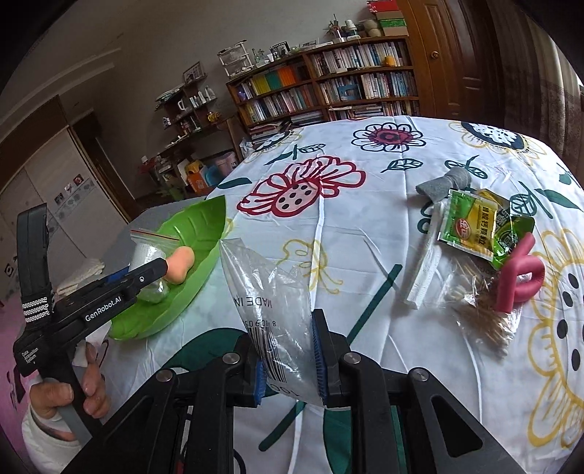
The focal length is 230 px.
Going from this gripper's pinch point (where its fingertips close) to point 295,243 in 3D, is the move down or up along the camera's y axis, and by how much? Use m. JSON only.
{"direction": "up", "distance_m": 0.052}

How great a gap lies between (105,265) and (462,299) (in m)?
2.011

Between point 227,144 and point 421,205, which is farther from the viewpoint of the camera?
point 227,144

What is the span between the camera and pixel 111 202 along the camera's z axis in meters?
2.322

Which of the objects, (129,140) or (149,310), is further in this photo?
(129,140)

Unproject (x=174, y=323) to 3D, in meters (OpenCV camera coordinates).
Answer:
(-0.144, 0.080, 0.236)

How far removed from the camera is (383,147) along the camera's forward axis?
0.339 metres

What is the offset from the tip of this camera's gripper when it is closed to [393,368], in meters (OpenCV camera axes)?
(0.071, 0.044, 0.009)

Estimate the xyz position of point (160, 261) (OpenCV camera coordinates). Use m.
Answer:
(-0.133, 0.004, 0.196)

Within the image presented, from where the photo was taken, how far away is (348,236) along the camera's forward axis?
9.31 inches

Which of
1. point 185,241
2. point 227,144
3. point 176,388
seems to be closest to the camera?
point 176,388

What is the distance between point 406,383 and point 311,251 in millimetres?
185

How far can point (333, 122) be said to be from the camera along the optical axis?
504 millimetres

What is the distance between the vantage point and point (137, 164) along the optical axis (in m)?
3.081

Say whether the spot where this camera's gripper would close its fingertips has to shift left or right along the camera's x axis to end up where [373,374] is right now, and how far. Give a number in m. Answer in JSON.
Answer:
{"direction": "right", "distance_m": 0.026}

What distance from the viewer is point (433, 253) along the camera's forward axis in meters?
0.173

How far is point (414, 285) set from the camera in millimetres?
159

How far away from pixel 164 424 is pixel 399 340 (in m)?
0.159

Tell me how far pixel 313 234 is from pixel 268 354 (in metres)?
0.184

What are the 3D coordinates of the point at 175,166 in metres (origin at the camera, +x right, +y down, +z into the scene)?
(-1.551, -1.183, 2.483)

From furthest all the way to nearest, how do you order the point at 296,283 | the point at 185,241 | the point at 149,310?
1. the point at 185,241
2. the point at 149,310
3. the point at 296,283

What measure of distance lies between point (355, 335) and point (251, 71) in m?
2.153

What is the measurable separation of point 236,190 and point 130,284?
1.001ft

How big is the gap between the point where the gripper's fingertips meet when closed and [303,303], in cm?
2.6

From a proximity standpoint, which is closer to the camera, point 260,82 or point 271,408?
point 271,408

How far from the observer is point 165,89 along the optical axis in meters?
1.888

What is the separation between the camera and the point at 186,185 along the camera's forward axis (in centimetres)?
261.3
